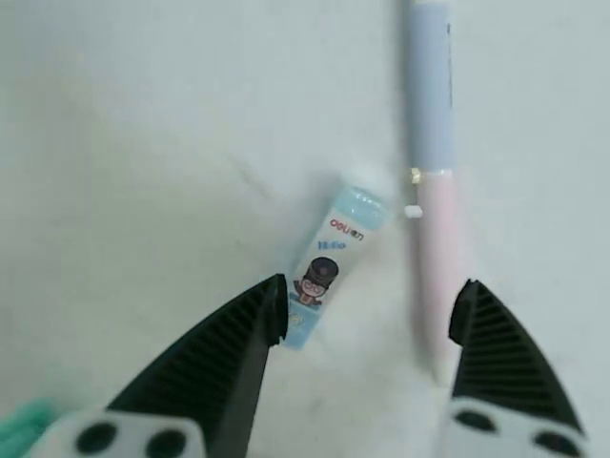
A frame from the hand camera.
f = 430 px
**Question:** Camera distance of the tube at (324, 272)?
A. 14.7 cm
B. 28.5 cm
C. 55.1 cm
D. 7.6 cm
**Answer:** A

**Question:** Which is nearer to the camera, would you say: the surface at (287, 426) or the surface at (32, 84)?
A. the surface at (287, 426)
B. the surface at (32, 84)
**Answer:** B

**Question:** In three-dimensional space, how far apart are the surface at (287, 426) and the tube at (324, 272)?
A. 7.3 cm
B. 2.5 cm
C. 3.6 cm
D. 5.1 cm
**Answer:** A

